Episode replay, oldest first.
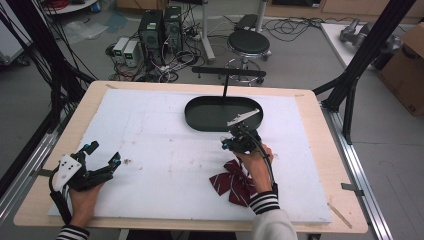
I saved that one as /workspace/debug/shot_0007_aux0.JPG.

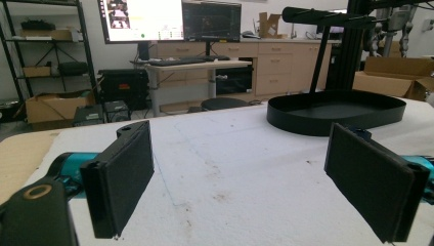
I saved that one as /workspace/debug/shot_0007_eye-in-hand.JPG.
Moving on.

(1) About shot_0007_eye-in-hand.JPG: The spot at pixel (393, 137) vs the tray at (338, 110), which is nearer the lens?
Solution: the spot at pixel (393, 137)
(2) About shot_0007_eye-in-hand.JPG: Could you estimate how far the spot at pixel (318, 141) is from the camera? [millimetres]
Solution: 349 mm
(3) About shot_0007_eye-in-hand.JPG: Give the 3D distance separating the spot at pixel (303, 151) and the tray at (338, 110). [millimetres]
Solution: 267 mm
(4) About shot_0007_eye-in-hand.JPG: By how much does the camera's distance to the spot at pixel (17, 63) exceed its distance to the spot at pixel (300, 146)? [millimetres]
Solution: 2110 mm
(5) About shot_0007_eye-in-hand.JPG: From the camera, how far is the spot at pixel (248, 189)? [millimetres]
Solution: 229 mm
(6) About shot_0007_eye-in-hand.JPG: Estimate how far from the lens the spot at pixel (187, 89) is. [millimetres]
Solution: 2067 mm
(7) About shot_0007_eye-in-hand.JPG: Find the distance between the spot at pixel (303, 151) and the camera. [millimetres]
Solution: 323 mm
